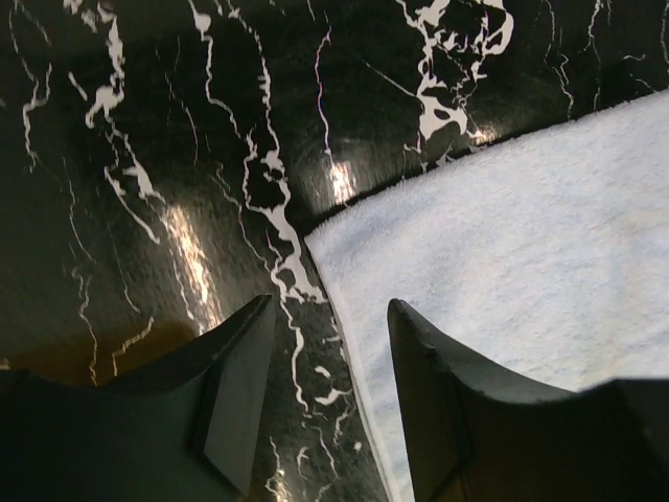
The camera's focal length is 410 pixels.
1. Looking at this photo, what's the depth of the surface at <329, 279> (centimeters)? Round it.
22 cm.
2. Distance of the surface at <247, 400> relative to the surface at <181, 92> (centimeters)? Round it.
15 cm.
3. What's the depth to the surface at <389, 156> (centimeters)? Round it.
22 cm.
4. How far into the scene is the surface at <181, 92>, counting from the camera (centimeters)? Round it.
19 cm.
